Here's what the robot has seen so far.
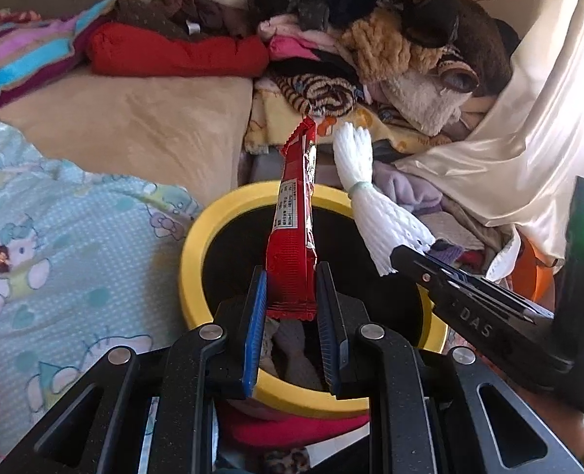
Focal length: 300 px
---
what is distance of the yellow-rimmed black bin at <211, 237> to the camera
28.6 cm

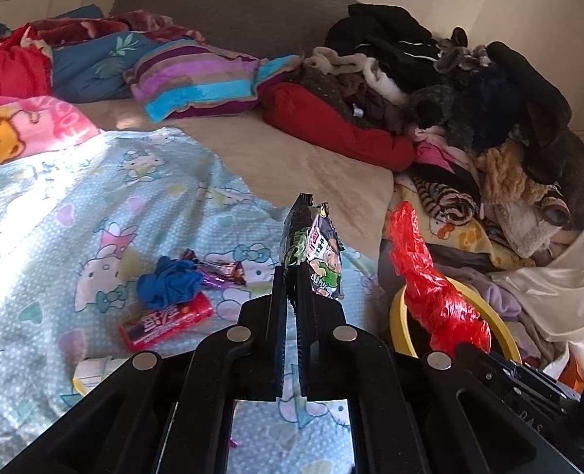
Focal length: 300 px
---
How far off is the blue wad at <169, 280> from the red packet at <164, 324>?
4.1 cm

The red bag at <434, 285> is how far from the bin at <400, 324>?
16.9 cm

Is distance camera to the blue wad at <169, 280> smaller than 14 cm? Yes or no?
No

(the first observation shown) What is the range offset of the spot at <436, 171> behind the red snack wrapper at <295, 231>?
61.6 cm

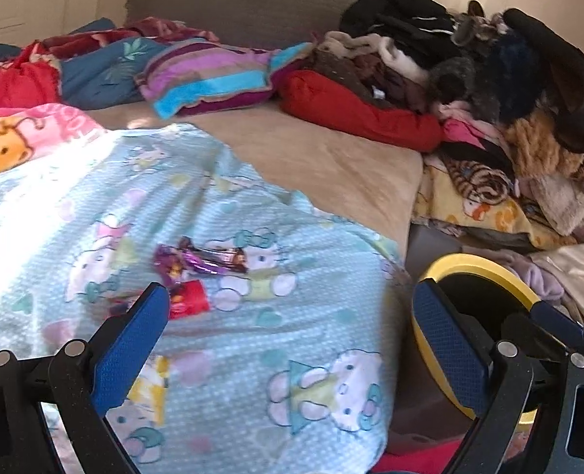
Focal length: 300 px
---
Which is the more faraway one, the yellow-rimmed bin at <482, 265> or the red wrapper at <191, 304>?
The yellow-rimmed bin

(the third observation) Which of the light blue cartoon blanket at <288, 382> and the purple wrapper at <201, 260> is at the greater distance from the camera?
The purple wrapper

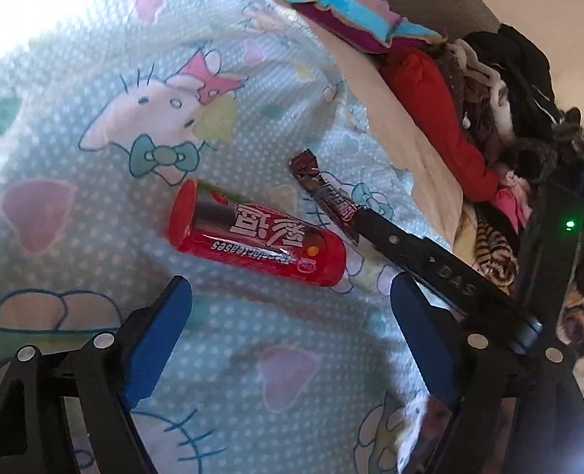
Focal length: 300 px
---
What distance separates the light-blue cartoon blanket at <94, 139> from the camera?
11.2 cm

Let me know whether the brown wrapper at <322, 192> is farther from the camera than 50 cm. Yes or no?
No

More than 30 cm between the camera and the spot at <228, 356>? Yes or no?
No

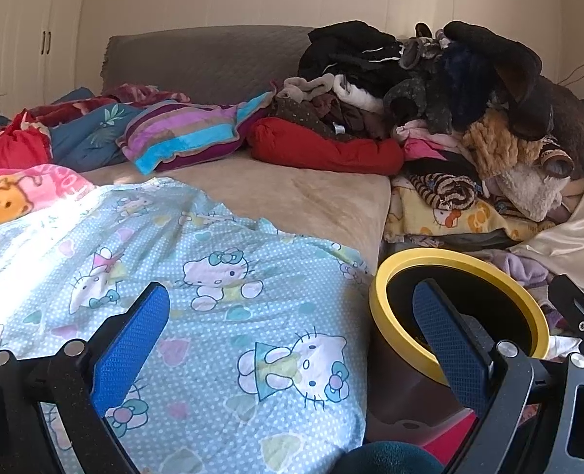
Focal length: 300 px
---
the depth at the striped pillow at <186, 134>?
77.3 cm

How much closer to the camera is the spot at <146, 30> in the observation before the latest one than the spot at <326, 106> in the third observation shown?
62.2 cm

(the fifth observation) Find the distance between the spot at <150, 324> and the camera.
9.5 cm

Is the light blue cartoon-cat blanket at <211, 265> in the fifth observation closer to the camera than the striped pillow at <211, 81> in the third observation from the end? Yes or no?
Yes

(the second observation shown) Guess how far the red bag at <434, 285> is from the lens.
19.9 cm

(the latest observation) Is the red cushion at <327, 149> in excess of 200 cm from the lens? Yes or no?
No

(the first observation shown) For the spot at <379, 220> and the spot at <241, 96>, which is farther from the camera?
The spot at <241, 96>

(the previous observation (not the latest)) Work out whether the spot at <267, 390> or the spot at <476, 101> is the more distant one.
The spot at <476, 101>

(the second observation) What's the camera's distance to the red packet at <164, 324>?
24.9 cm

